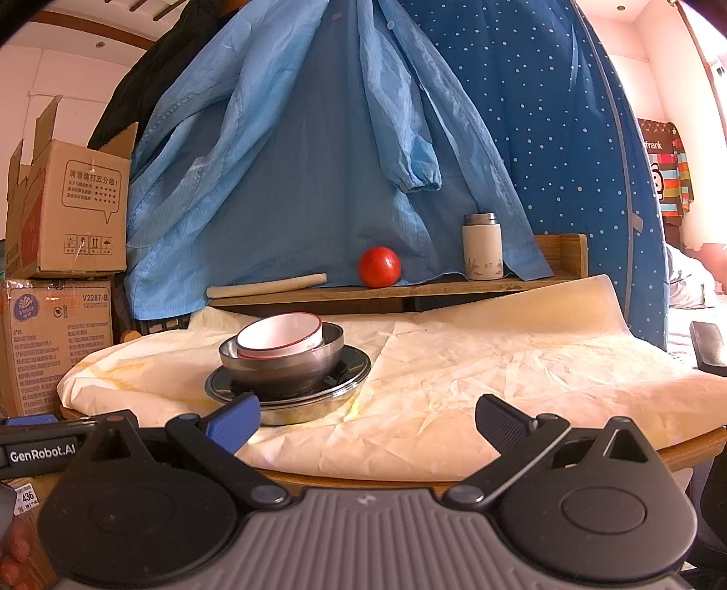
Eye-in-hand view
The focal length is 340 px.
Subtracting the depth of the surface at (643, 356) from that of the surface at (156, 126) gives 14.4 centimeters.
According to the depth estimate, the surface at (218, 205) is 53.5 centimeters from the camera.
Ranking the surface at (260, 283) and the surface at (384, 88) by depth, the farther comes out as the surface at (260, 283).
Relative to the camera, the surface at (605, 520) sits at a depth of 4.0 centimeters.
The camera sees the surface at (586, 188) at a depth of 49.4 centimeters.
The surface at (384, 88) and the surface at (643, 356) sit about 52.5 centimeters from each other.
